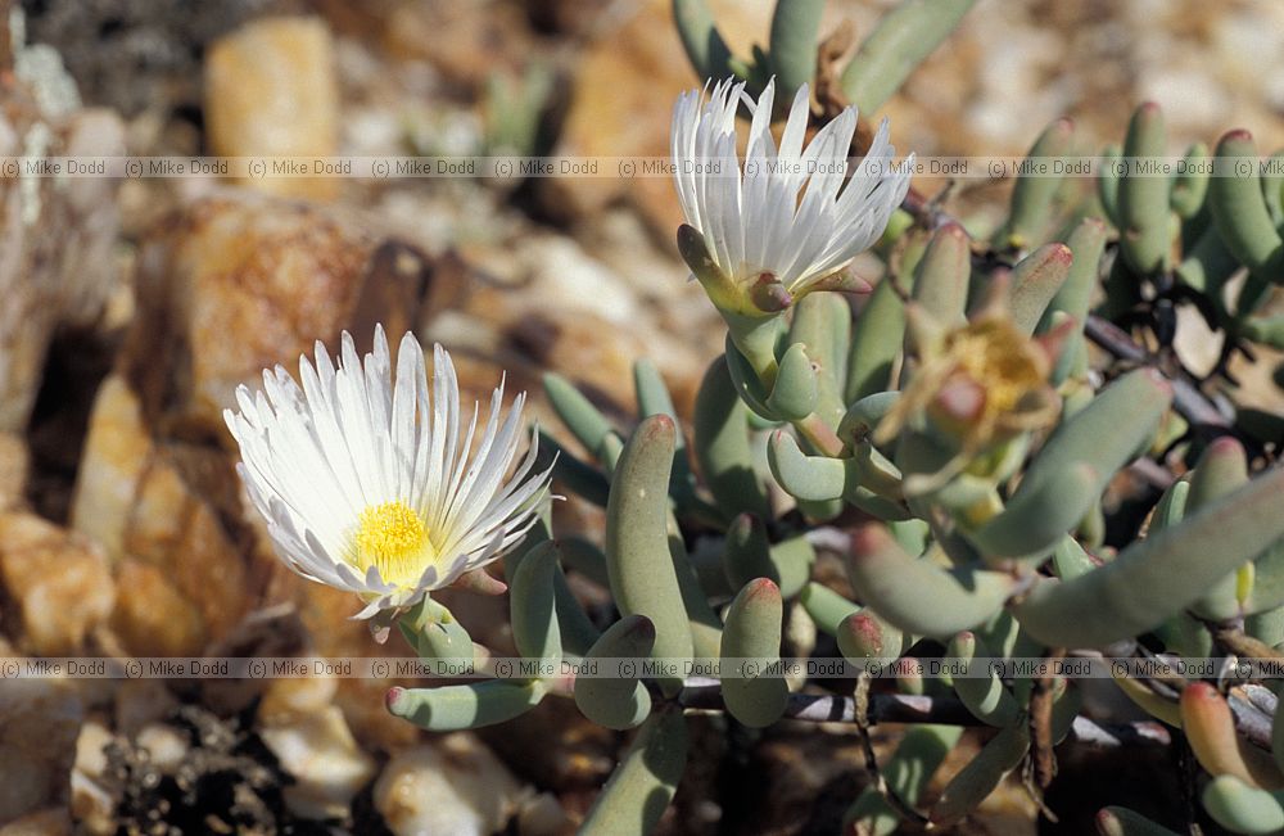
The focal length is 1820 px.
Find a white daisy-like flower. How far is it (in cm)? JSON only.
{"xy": [383, 473], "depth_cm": 17.5}
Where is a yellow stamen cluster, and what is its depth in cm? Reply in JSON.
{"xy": [393, 543], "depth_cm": 17.1}
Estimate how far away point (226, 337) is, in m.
0.26
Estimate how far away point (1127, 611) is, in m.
0.14
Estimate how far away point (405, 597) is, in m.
0.16
